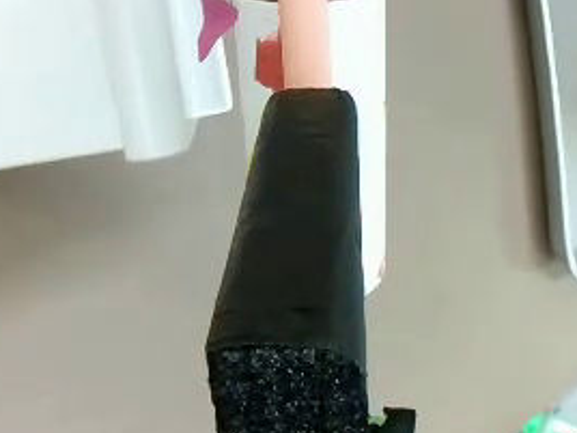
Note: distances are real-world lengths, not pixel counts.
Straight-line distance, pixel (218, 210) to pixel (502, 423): 13.5in.
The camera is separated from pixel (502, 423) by 24.3in.
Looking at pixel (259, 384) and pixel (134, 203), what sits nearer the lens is pixel (259, 384).
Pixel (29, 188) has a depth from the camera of 13.6in.
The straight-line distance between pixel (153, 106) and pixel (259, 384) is 8.1in.
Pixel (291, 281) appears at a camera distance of 4.1in.
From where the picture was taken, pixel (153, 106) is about 11.2in away.
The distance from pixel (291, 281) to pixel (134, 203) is 11.4in.
